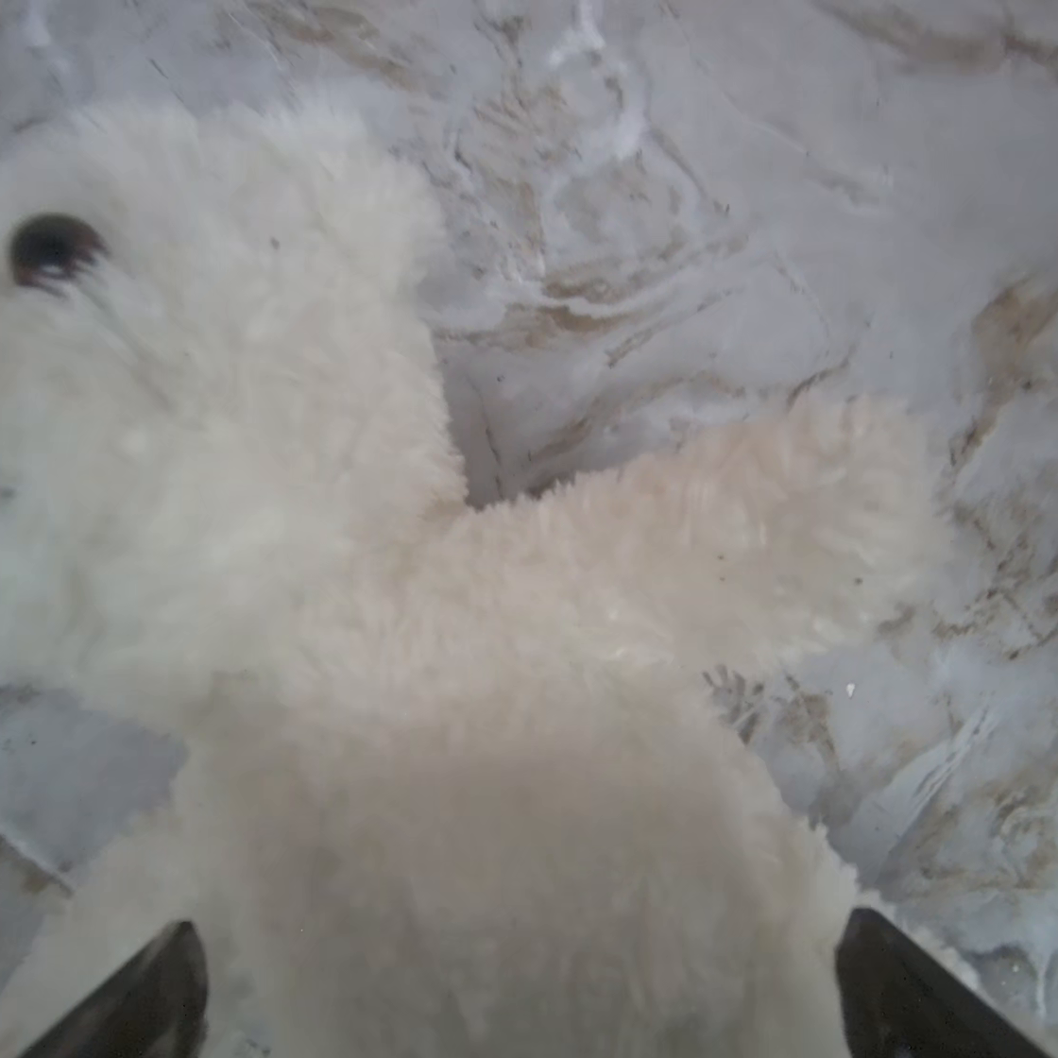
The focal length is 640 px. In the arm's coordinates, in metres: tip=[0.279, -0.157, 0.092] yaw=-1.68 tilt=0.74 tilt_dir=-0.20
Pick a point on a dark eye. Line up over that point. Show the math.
Dark eye: pixel (55, 246)
Spot straight below the gripper: (489, 883)
Error right in the image ≈ -0.076 m
Error up in the image ≈ 0.104 m
Image right, in the arm's axes = (cos(yaw), sin(yaw)) = (cos(-1.68), sin(-1.68)) = (-0.109, -0.994)
Image up, in the arm's axes = (-sin(yaw), cos(yaw)) = (0.994, -0.109)
Move = error right * image right + error up * image up = -0.076 * (-0.109, -0.994) + 0.104 * (0.994, -0.109) = (0.112, 0.064) m
Target = tip + move = (0.279, -0.157) + (0.112, 0.064) = (0.391, -0.093) m
Distance to move = sqrt(0.112^2 + 0.064^2) = 0.129 m
Already lined up (within 0.02 m)? 0.129 >= 0.02, so no
